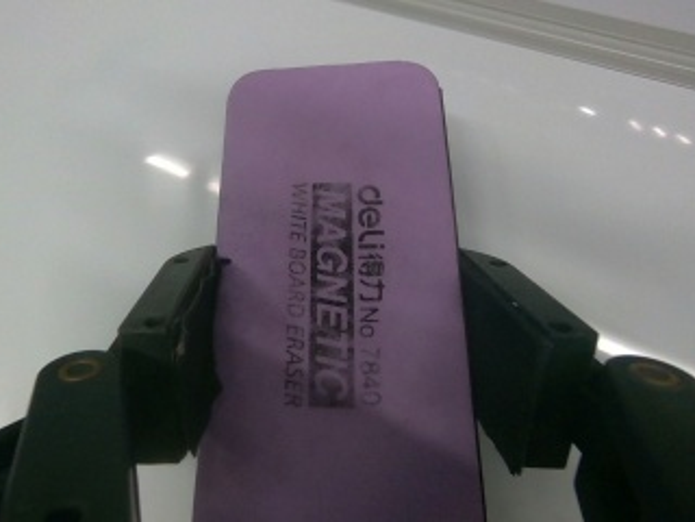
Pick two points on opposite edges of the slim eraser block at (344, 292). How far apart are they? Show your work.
Real size ≈ 4.3 cm
Edges: (220, 292), (459, 292)
Size in pixels = 459 - 220 = 239 px
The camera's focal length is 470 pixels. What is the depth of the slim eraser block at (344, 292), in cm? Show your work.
Depth = focal length × real size / size in pixels = 470 × 4.3 / 239 = 8.5 cm
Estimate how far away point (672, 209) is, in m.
0.123
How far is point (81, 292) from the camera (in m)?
0.131
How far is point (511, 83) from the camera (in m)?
0.139
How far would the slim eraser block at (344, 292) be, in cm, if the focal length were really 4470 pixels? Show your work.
Depth = focal length × real size / size in pixels = 4470 × 4.3 / 239 = 80.4 cm
